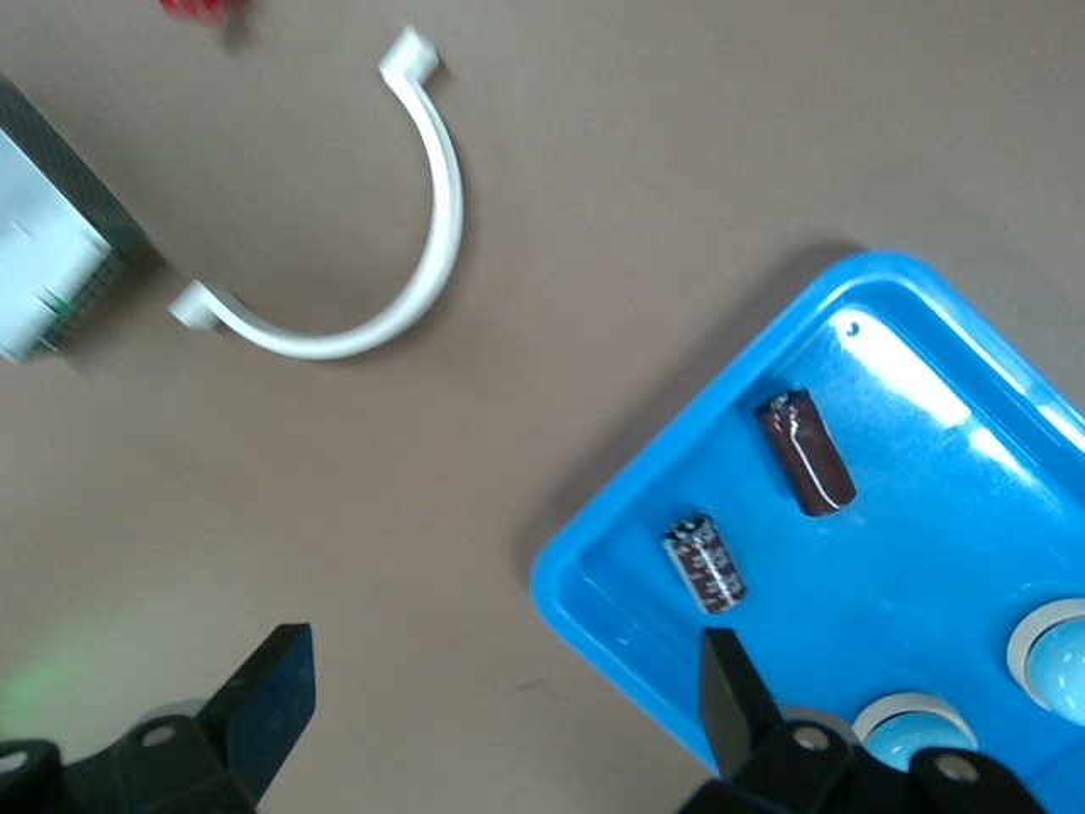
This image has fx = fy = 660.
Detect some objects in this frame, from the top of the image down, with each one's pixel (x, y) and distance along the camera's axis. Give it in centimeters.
white curved plastic handle: [411, 61]; 31.3 cm
metal power supply box: [65, 236]; 34.1 cm
brown cylindrical capacitor: [790, 423]; 32.3 cm
blue plastic tray: [967, 518]; 35.1 cm
brown cylindrical capacitor: [695, 546]; 34.0 cm

